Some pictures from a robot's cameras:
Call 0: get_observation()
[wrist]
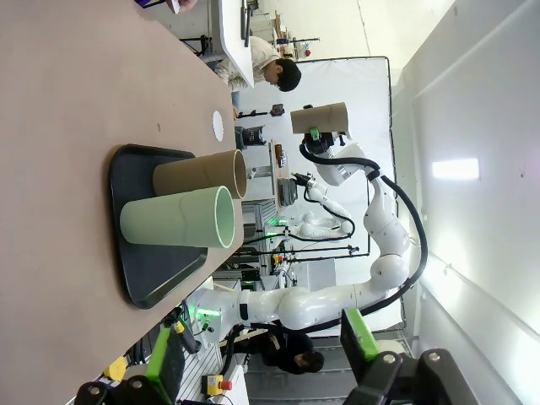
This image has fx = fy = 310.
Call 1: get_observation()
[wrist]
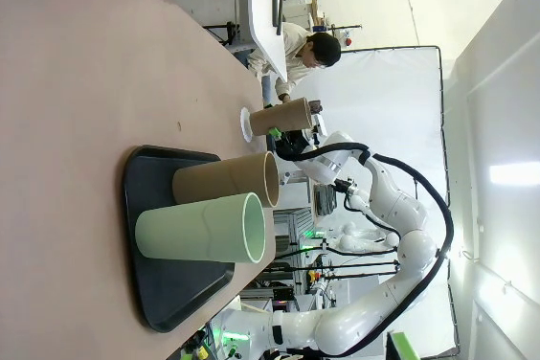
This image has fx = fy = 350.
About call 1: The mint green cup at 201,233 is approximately 7.1 cm in width.
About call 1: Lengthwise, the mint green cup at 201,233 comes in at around 17.7 cm.
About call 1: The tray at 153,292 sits 45.4 cm from the camera.
